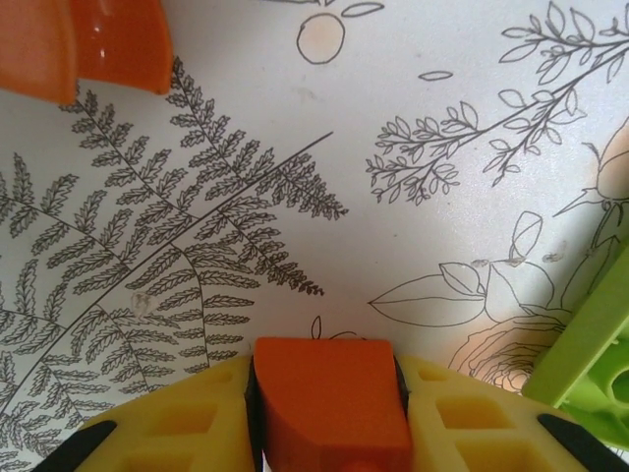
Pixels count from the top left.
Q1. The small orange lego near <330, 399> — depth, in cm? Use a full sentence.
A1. Seen from the camera, the small orange lego near <330, 399> lies at a depth of 7.5 cm.

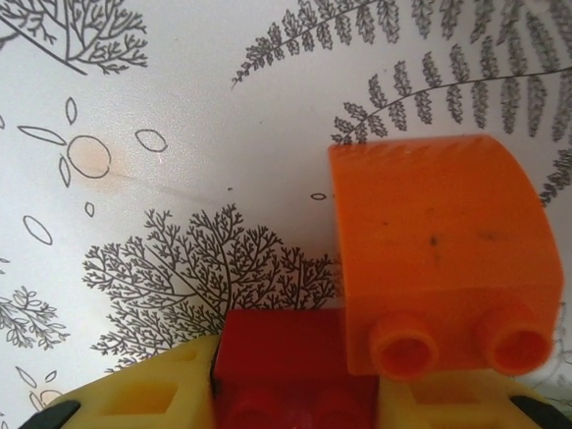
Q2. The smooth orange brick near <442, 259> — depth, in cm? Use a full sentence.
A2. Seen from the camera, the smooth orange brick near <442, 259> lies at a depth of 5.7 cm.

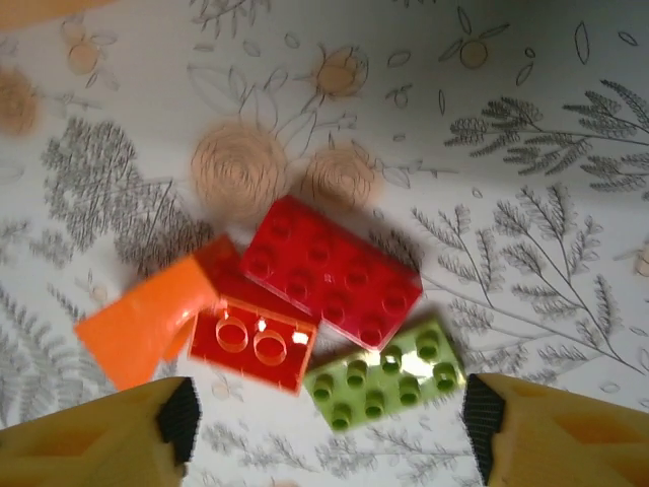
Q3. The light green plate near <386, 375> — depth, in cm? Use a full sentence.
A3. Seen from the camera, the light green plate near <386, 375> lies at a depth of 16.2 cm.

